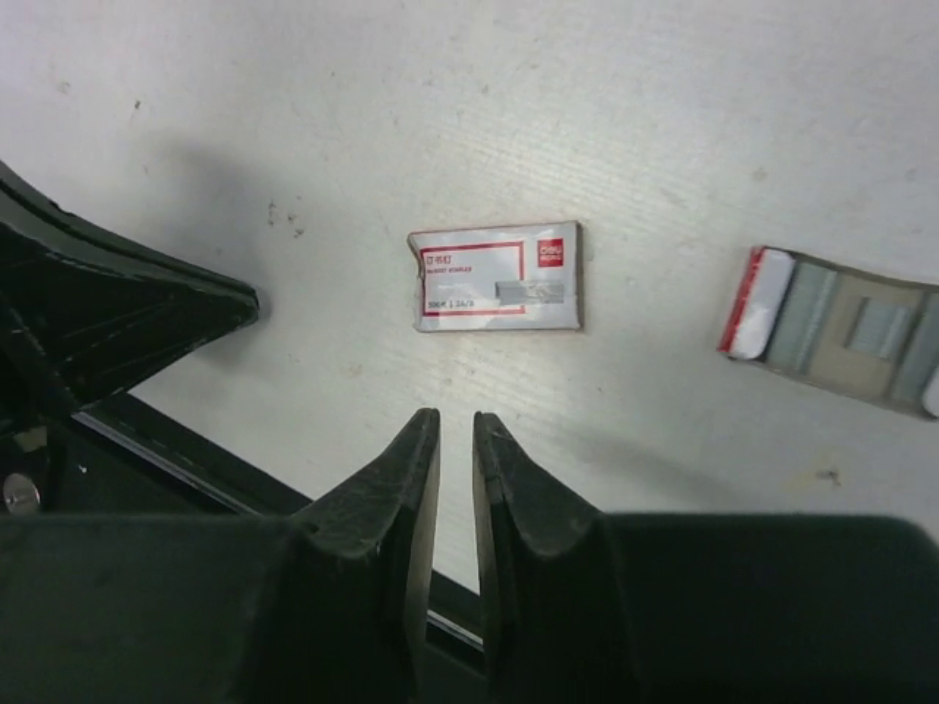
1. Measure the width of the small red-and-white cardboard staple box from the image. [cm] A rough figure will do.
4cm
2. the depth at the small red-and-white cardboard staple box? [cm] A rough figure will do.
22cm
